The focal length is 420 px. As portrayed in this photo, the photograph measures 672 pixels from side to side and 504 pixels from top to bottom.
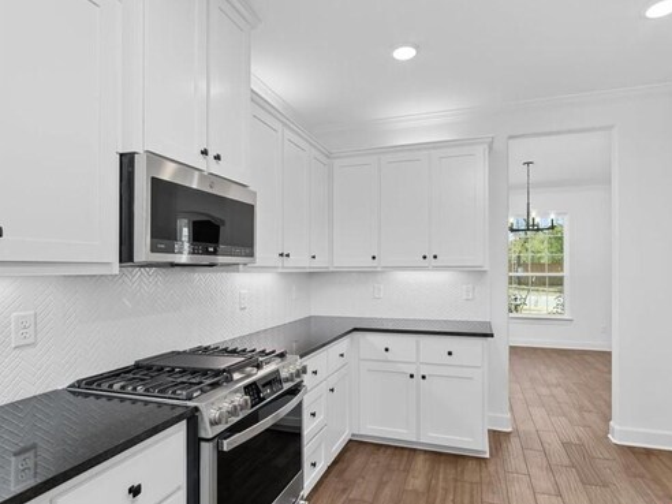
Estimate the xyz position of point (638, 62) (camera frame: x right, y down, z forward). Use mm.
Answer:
(2064, -1294, 2746)

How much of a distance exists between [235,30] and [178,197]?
3.33 ft

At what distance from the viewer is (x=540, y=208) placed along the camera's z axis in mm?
7024

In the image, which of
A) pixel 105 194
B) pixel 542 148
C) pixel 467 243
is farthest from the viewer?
pixel 542 148

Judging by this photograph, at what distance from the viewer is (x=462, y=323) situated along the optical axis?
3.48 metres

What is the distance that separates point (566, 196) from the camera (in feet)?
22.6

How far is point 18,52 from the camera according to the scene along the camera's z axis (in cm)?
116

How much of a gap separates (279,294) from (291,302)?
27cm

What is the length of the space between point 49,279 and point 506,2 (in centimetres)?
247

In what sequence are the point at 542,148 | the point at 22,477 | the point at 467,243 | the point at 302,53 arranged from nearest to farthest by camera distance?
the point at 22,477 < the point at 302,53 < the point at 467,243 < the point at 542,148

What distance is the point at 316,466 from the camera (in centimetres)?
259

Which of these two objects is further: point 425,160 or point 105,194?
point 425,160

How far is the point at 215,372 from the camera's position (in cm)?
176

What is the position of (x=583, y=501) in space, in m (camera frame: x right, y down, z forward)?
(1.48, 1.49, 2.44)

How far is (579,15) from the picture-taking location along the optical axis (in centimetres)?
223

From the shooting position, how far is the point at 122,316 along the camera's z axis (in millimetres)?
1897

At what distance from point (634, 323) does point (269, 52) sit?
339 centimetres

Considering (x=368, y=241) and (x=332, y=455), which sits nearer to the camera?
(x=332, y=455)

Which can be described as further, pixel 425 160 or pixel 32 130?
pixel 425 160

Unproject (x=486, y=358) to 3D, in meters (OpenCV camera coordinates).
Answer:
(1.12, 0.78, 3.03)

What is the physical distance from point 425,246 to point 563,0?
187 centimetres

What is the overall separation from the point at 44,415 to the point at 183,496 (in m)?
0.52

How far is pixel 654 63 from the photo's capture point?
2763 mm
